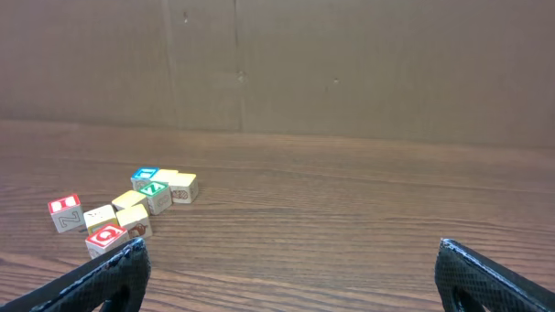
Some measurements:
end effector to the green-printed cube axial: 10.1 in
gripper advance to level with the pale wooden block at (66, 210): 8.6 in
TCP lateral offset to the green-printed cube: left 7.0 in
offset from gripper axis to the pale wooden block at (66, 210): left 10.8 in / down 5.9 in
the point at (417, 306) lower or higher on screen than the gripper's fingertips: lower
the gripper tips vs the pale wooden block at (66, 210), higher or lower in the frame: lower
